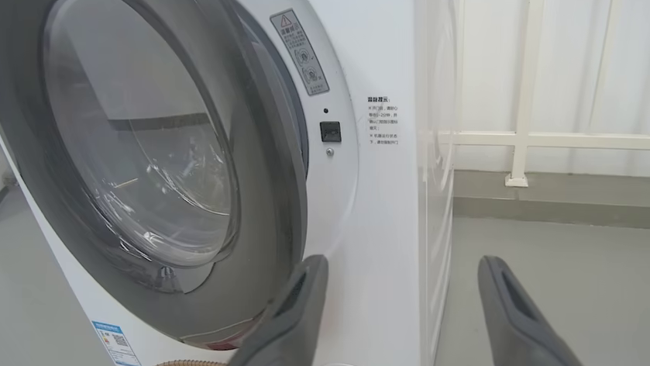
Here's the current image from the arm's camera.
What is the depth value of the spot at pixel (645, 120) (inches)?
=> roughly 41.1 in
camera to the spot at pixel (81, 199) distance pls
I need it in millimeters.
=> roughly 534 mm
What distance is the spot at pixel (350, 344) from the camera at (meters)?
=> roughly 0.492 m
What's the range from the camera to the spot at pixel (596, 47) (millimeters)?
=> roughly 1046 mm
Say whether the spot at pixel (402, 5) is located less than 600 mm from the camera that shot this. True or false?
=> true
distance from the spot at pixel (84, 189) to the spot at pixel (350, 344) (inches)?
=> roughly 15.5 in
